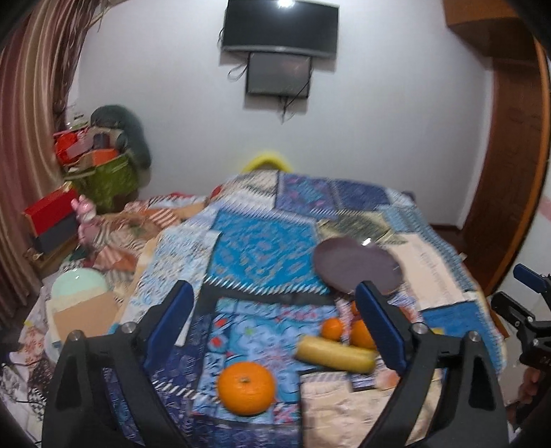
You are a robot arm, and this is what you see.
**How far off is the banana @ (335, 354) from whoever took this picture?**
231 mm

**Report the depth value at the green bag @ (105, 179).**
1021 mm

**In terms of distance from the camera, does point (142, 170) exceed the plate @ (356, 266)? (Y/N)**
Y

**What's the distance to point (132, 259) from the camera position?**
563 mm

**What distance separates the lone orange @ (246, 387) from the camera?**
176 mm

